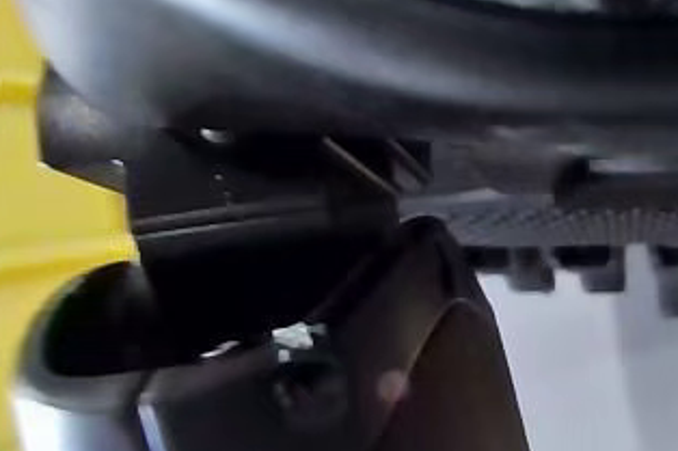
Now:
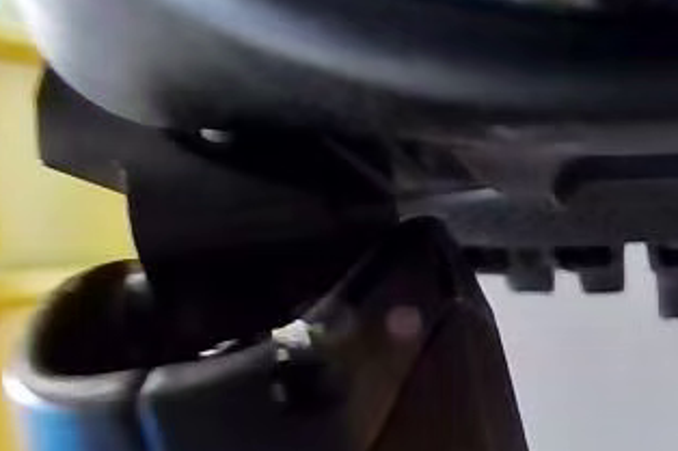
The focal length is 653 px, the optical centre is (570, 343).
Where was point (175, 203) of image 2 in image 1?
on the gripper
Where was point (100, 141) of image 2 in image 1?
on the gripper
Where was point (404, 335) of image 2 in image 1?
on the gripper
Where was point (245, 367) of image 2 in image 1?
on the gripper
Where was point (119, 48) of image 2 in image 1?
on the gripper
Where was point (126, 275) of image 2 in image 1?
on the gripper
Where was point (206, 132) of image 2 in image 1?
on the gripper
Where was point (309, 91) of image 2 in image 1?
on the gripper
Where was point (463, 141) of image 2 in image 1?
on the gripper
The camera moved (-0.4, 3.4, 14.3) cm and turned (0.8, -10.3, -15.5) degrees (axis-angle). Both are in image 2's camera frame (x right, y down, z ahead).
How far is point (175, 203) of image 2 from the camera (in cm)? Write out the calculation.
In image 1: it moves with the camera, so can't triangulate
Depth by eye ≈ 6.9 cm
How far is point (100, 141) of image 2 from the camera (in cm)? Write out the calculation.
In image 1: it moves with the camera, so can't triangulate
Depth by eye ≈ 7.0 cm
